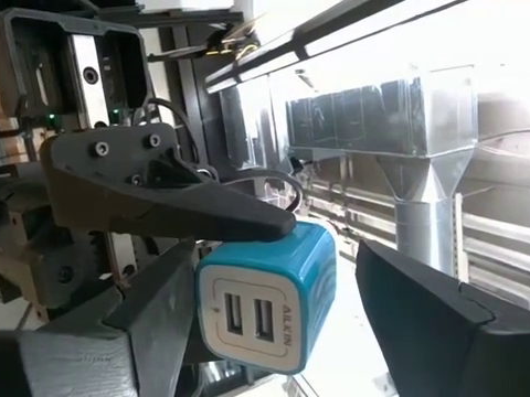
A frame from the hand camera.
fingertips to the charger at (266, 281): 3 cm
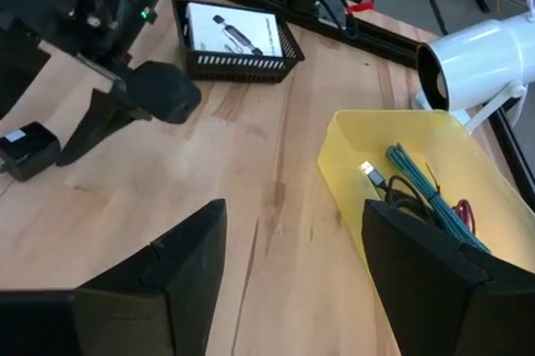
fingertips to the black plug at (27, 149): 27 cm
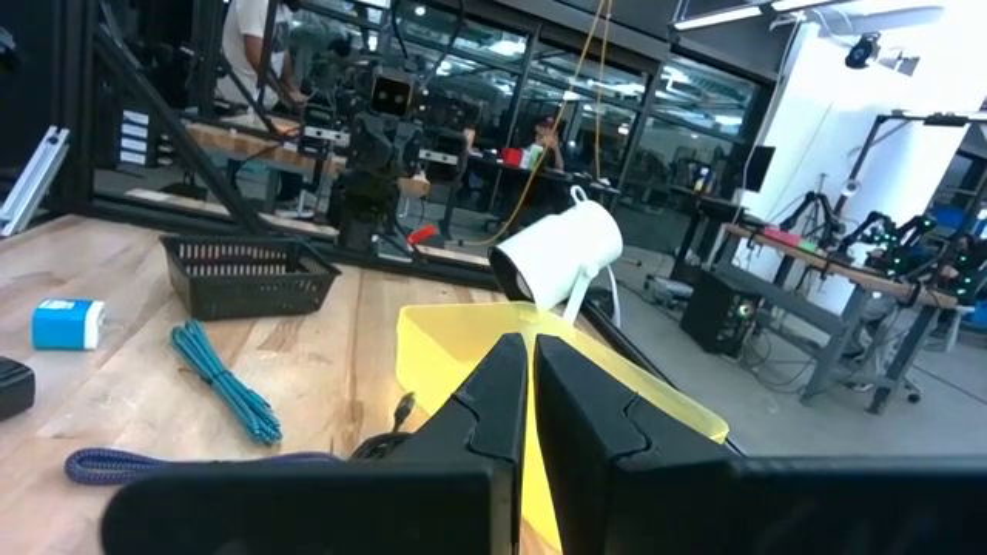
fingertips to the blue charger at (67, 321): 43 cm
